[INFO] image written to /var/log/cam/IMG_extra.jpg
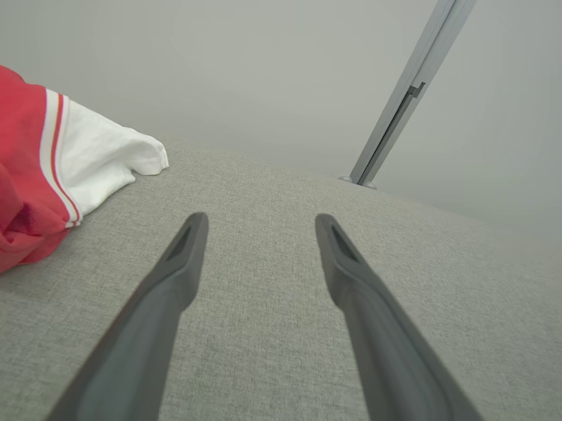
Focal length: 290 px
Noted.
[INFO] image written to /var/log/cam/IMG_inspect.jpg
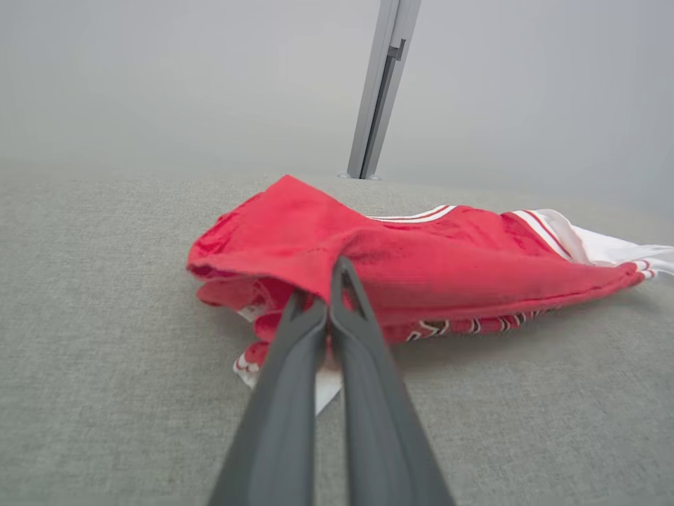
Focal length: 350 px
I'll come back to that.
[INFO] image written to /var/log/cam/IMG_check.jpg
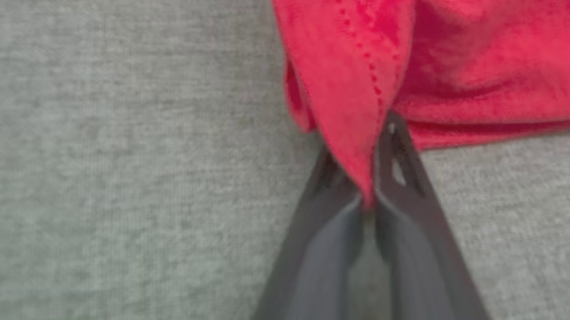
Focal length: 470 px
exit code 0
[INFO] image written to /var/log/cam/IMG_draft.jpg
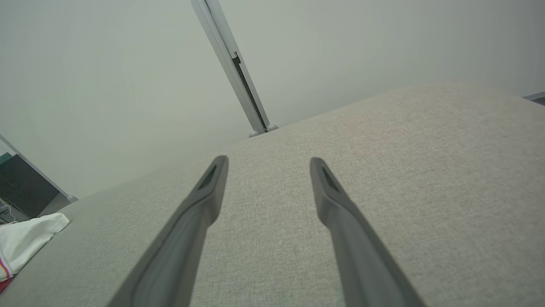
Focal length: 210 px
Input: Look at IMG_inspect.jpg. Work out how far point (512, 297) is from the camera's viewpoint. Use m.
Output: 0.187
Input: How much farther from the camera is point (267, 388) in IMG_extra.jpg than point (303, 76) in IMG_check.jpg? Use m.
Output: 0.091
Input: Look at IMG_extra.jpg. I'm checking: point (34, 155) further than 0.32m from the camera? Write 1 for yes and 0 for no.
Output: 0
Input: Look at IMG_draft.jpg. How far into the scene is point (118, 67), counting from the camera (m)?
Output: 0.637
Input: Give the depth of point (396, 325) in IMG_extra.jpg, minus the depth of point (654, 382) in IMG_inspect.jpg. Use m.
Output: -0.160
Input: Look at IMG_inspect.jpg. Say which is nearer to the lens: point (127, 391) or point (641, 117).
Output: point (127, 391)
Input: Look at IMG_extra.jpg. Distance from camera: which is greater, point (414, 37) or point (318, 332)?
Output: point (414, 37)
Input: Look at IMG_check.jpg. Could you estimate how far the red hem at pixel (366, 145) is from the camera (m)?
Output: 0.084
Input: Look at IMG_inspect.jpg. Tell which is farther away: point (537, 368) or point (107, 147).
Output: point (107, 147)
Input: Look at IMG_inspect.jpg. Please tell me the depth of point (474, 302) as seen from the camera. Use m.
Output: 0.178
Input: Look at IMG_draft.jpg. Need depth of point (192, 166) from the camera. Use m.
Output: 0.426
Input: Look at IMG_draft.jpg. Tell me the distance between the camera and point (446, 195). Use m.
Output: 0.186
